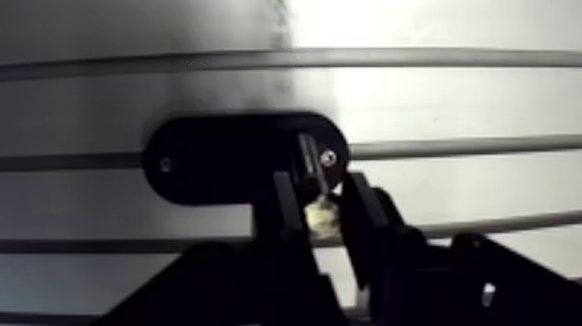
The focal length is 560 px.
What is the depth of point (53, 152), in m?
0.289
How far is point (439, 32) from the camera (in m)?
0.273
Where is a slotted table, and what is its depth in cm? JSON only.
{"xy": [479, 21], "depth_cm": 27.1}
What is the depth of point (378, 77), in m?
0.280
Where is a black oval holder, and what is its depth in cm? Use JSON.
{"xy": [207, 157], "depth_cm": 28.0}
